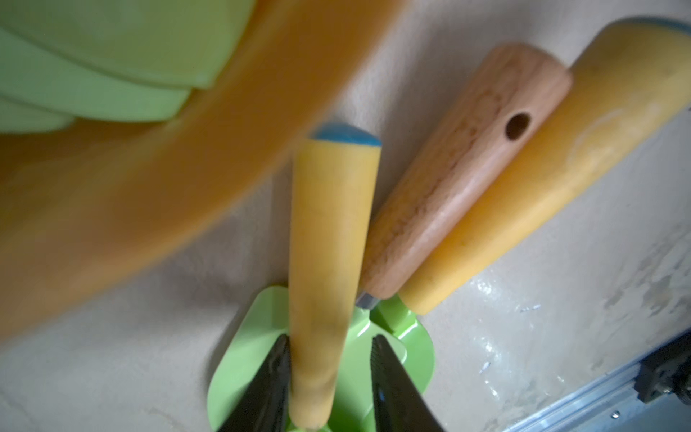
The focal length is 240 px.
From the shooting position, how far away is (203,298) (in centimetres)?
9.3

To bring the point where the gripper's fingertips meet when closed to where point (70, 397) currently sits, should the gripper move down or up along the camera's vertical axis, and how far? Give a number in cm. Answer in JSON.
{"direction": "down", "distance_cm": 2.0}

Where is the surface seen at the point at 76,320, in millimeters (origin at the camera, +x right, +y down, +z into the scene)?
(-93, 36, 85)

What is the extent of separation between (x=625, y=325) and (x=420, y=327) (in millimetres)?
209

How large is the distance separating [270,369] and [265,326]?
0.96 inches

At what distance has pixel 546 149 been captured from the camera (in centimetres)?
6.5

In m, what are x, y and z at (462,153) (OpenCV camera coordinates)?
(0.033, -0.015, 0.066)

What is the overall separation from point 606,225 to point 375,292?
14.7cm

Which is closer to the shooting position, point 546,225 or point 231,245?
point 231,245

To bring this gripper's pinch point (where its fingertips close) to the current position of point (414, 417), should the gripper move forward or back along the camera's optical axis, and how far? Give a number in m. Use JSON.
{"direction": "back", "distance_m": 0.036}

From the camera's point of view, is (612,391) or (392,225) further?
(612,391)

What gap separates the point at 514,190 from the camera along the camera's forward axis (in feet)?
0.229

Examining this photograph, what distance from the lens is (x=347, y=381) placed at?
118mm

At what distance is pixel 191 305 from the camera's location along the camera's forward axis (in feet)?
0.306

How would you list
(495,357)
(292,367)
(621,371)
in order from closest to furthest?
(292,367) → (495,357) → (621,371)

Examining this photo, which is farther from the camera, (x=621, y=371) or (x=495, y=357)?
(x=621, y=371)

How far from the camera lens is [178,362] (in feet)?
0.335

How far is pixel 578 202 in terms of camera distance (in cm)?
12.2

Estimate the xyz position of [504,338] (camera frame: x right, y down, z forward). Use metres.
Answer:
(0.107, 0.077, 0.156)

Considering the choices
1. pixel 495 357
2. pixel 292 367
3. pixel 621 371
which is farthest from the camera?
pixel 621 371

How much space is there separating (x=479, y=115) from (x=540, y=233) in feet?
0.314

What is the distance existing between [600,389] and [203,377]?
1.158 feet

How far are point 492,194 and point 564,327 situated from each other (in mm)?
170

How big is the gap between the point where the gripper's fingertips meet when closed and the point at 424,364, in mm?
59

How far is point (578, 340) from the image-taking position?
0.604 ft

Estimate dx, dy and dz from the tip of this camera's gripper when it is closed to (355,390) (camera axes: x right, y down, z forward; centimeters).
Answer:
(0.8, 3.3, 2.6)

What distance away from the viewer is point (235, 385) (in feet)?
0.342
